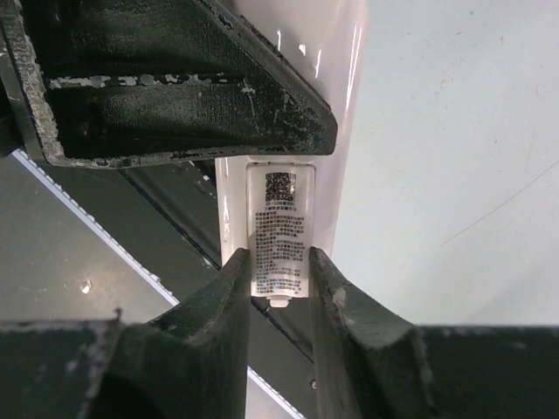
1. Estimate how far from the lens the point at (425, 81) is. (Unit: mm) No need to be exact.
329 mm
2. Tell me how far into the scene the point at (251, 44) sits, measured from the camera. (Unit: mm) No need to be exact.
100 mm
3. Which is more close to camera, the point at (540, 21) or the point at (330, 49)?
the point at (330, 49)
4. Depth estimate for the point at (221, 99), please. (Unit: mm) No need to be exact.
106 mm
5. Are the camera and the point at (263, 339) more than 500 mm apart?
no
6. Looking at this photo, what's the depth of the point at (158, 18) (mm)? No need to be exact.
95 mm
